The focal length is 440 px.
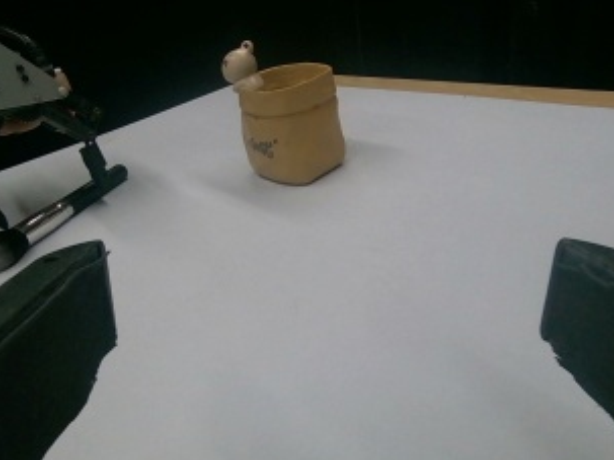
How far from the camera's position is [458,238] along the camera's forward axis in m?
0.254

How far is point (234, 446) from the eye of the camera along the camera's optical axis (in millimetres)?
166

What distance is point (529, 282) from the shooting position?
0.214 m

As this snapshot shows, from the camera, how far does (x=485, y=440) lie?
15.3 centimetres

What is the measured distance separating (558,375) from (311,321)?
0.343 feet

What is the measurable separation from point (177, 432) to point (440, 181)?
0.758ft

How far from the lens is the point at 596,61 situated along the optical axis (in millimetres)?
1336

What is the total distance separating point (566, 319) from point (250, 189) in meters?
0.293

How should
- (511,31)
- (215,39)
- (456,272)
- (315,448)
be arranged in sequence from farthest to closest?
(511,31) → (215,39) → (456,272) → (315,448)

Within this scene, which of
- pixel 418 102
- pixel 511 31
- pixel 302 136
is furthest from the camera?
pixel 511 31

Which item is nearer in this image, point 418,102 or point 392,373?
point 392,373

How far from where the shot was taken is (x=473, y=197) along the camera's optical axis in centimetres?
28.8

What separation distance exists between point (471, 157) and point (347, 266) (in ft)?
0.501

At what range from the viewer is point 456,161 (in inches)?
13.21

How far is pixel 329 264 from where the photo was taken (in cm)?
25.4

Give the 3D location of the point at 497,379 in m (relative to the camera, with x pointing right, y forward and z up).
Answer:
(0.073, 0.172, -0.057)

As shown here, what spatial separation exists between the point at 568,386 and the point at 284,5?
997 mm

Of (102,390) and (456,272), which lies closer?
(102,390)

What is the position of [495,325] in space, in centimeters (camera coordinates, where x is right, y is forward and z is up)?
(8.2, 19.6, -4.1)

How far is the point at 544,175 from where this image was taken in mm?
296

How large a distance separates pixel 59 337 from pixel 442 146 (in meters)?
0.340

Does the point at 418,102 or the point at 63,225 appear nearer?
the point at 63,225

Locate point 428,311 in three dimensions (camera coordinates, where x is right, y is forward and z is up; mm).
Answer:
(57, 209, -38)
